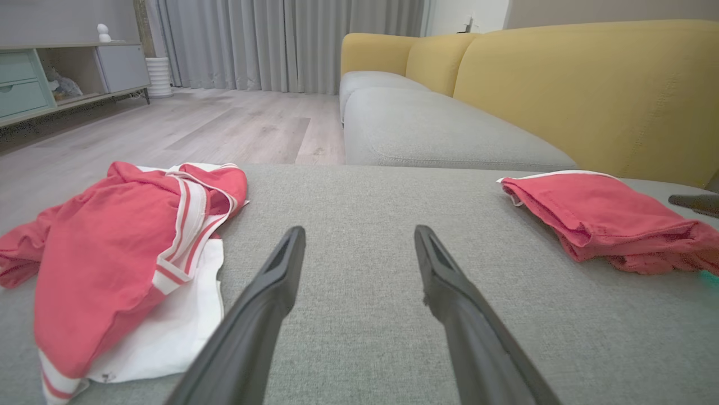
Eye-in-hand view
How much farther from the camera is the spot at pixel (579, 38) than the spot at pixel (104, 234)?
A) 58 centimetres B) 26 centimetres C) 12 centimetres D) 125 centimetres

A) 58 centimetres

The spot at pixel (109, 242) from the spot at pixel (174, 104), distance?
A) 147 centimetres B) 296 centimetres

B) 296 centimetres

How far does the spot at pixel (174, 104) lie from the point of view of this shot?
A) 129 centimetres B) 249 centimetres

B) 249 centimetres

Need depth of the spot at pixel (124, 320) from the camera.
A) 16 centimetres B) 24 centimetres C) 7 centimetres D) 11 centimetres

A) 16 centimetres

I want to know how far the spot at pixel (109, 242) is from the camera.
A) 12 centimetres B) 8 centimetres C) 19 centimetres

C) 19 centimetres

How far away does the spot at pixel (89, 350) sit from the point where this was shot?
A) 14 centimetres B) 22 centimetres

A) 14 centimetres

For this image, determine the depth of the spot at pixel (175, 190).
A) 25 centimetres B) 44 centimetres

A) 25 centimetres

